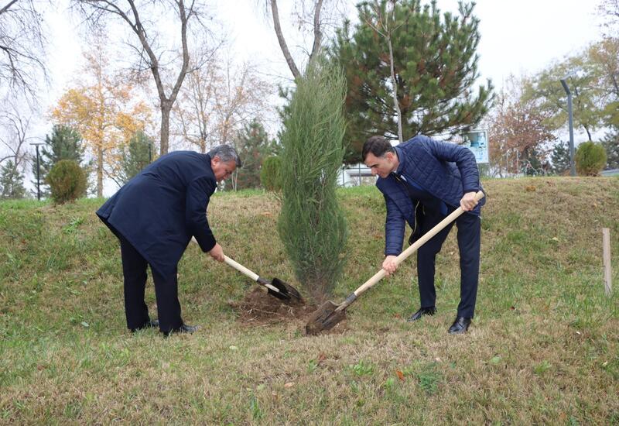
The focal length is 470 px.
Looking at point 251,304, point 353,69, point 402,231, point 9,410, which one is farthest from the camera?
point 353,69

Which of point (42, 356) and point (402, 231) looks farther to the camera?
point (402, 231)

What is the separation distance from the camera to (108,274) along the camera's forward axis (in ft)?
21.6

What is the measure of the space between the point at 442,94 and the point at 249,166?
63.5 ft

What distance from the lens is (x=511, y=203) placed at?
30.6 ft

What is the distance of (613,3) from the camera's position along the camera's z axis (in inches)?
1025

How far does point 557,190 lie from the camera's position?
1000 centimetres

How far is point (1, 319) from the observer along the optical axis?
549 centimetres

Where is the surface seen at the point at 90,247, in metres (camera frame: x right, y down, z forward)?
(-3.35, 0.53, 7.18)

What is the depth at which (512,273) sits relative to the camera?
7.06 metres

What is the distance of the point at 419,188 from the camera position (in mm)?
4352

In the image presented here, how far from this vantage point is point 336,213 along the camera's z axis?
17.9 ft

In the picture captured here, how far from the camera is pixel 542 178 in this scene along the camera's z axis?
11.5 meters

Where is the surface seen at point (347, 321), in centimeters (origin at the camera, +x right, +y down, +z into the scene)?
(41, 114, 496)

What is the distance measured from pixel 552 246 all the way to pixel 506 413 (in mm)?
5841

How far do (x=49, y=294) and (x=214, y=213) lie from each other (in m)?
3.00

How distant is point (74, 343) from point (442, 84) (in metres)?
11.8

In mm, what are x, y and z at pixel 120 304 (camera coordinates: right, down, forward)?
(-2408, 1157, 5957)

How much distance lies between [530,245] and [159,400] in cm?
690

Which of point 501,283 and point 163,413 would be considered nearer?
point 163,413

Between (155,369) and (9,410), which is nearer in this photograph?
(9,410)

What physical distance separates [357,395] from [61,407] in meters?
1.83

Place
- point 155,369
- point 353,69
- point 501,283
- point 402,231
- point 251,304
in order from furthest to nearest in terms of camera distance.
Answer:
point 353,69 > point 501,283 > point 251,304 > point 402,231 > point 155,369
